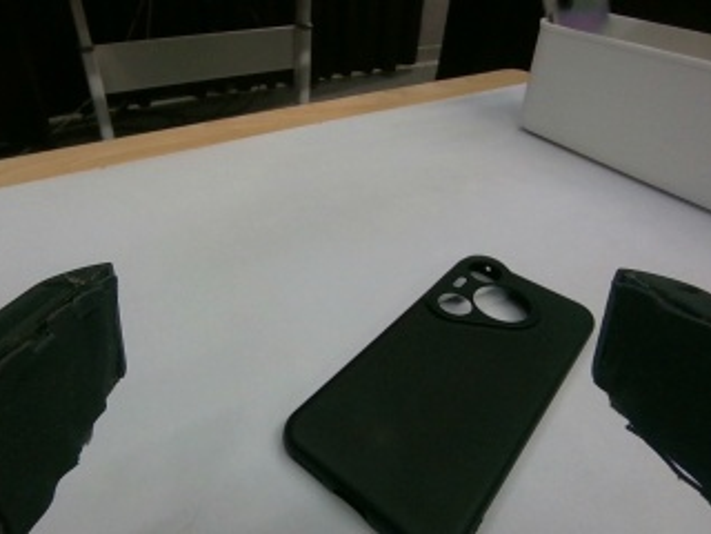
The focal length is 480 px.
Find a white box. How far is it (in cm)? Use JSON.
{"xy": [658, 96], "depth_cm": 35.2}
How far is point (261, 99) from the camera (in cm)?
222.6
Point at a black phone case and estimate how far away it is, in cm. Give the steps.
Pixel: (409, 432)
Endpoints: (366, 351), (523, 443)
Span in pixels = √((523 − 366)² + (443 − 351)²) = 182 px
Real span ≈ 7.4 cm
Distance = focal length × real span ÷ span in pixels = 480 × 7.4 ÷ 182 = 19.5 cm
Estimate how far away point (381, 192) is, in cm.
35.9
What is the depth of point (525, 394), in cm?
20.7
